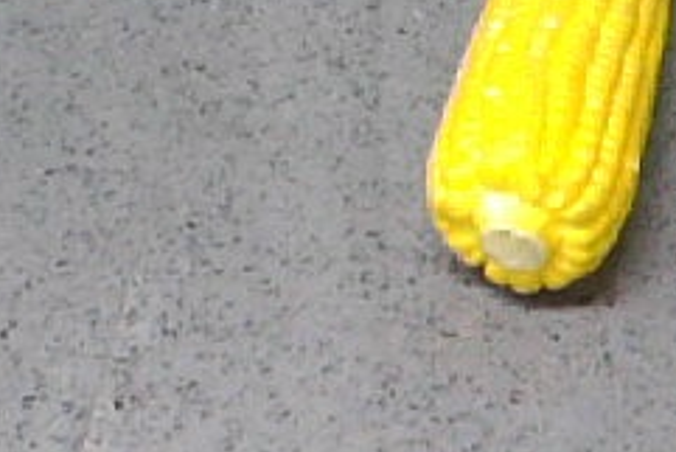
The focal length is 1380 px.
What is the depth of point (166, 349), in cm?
34.9
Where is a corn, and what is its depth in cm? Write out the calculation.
Position in the image: (556, 88)
Edge pixels: (478, 27), (653, 86)
Size in the image = sqrt((653 - 478)**2 + (86 - 27)**2) = 185 px
Actual size ~ 4.8 cm
Distance = focal length * actual size / size in the image = 1380 * 4.8 / 185 = 35.8 cm
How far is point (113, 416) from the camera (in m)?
0.337
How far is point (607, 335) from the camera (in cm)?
35.0
